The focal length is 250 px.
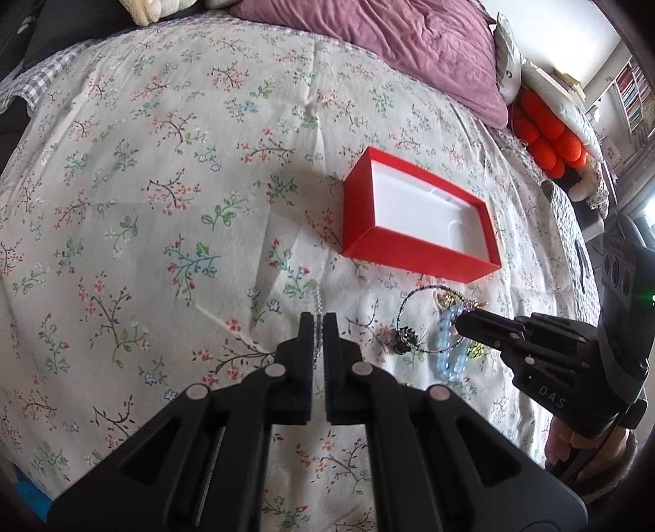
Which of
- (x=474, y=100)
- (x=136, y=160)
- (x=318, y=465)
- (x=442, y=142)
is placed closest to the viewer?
(x=318, y=465)

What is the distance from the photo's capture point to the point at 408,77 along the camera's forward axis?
44.5cm

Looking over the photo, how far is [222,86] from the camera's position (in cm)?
25.9

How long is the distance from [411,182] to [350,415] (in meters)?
0.240

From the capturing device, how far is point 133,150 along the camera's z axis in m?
0.196

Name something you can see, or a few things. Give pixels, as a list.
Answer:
- dark beaded bracelet [418, 319]

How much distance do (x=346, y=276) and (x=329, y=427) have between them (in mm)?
128

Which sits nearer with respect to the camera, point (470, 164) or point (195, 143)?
point (195, 143)

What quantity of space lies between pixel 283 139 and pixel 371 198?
12.8 centimetres

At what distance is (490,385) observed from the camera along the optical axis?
218mm

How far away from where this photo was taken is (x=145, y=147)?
0.200 m

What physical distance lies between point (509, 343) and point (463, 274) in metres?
0.140

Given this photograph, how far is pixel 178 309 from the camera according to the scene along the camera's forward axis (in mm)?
159

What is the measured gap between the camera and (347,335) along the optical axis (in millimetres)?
196

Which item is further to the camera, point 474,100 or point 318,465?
point 474,100

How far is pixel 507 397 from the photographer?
217mm

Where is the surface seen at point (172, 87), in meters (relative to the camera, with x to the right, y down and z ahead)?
(-0.193, -0.228, 0.239)

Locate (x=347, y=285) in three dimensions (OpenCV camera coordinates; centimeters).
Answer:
(2.6, 2.4, 21.3)
